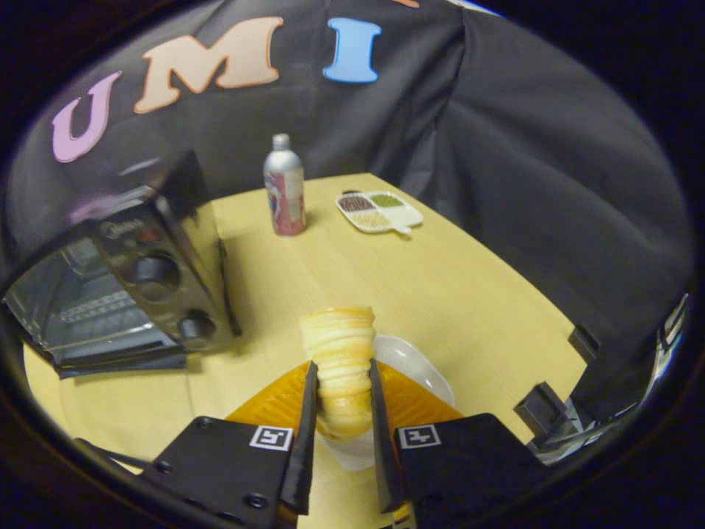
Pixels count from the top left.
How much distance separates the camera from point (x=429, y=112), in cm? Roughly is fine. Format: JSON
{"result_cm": 64}

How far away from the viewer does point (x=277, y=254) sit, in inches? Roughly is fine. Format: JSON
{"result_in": 15}

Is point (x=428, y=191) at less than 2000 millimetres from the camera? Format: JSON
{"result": true}

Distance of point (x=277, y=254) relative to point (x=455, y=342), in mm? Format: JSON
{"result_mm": 303}

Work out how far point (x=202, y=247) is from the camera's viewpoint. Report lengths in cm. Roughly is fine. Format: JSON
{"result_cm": 19}

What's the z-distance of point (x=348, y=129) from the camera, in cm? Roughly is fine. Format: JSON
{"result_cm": 58}

